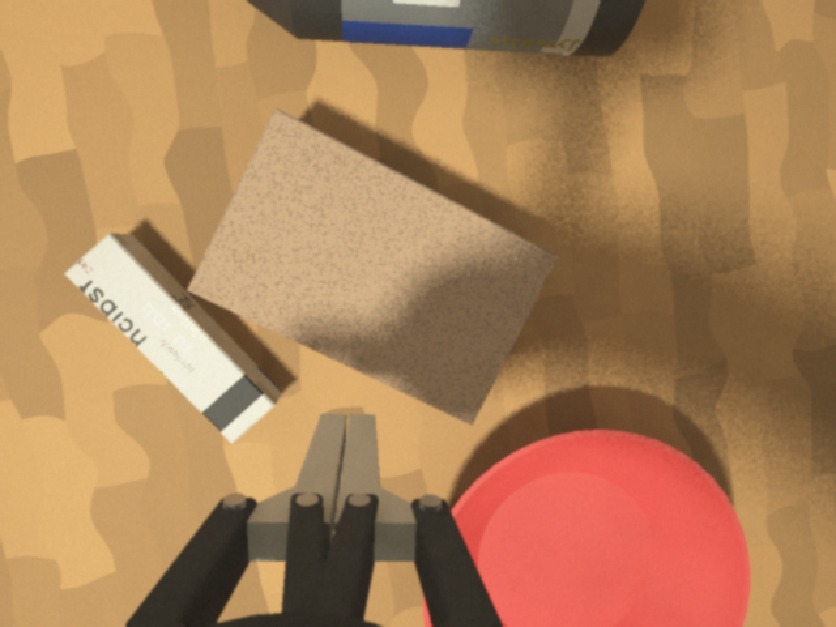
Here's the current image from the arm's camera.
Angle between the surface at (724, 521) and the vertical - 32°
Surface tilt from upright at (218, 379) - 90°
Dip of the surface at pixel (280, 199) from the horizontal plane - 0°
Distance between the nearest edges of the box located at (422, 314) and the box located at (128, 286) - 1.0 centimetres
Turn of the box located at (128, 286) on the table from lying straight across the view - 48°
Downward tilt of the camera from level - 82°
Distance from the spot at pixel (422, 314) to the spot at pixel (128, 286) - 10.8 centimetres
